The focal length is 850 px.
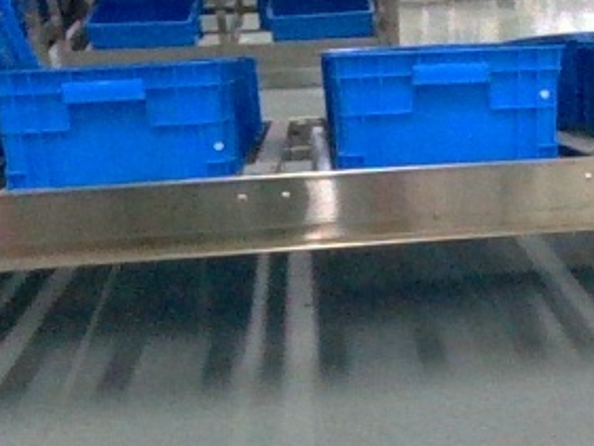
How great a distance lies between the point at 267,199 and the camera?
1.151 metres

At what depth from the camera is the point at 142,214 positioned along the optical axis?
3.790 feet

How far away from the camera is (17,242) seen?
1.162m

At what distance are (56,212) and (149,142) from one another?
0.551 feet

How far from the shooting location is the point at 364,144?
1.208 meters

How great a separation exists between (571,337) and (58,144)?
0.853m

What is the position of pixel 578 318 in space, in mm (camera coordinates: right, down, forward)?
(497, 166, 1461)

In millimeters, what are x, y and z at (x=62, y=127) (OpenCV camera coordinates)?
(-315, -124, 1235)

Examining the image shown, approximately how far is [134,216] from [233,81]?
1.015 feet

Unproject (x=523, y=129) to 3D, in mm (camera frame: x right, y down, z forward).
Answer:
(318, -130, 1200)

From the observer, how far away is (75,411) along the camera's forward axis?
1316mm

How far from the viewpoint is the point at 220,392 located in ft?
4.360

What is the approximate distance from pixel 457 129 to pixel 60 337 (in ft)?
2.724

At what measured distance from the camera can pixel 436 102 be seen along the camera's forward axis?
1193mm

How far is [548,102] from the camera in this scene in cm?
118.9

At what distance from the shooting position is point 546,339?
1.392m
